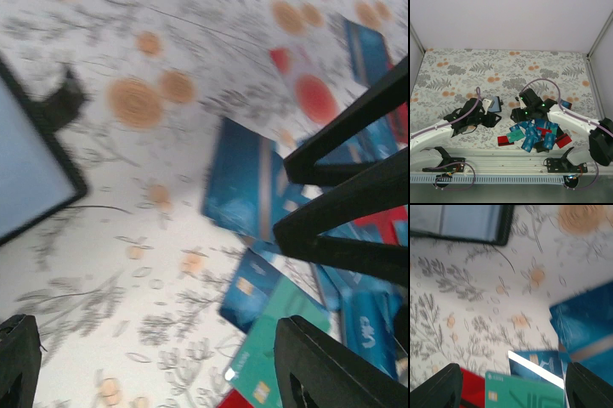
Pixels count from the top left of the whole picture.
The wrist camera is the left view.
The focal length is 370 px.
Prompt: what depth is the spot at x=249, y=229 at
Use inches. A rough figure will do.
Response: about 10 inches

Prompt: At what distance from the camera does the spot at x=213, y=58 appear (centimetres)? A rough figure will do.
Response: about 30 centimetres

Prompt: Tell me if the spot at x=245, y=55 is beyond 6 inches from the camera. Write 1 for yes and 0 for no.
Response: 1

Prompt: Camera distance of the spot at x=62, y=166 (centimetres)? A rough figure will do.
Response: about 21 centimetres

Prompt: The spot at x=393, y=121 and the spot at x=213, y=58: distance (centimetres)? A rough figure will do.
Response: about 22 centimetres

